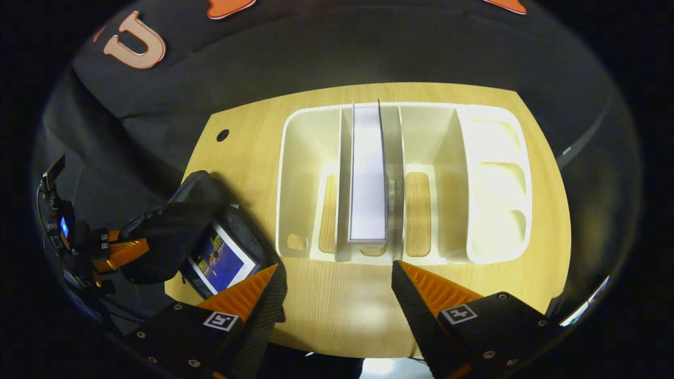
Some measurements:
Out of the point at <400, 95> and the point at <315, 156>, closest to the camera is the point at <315, 156>.
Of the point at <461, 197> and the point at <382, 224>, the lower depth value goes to the point at <382, 224>.
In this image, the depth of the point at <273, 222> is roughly 0.43 m.
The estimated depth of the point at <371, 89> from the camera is 0.53 m.
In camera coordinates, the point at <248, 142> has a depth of 0.56 m.
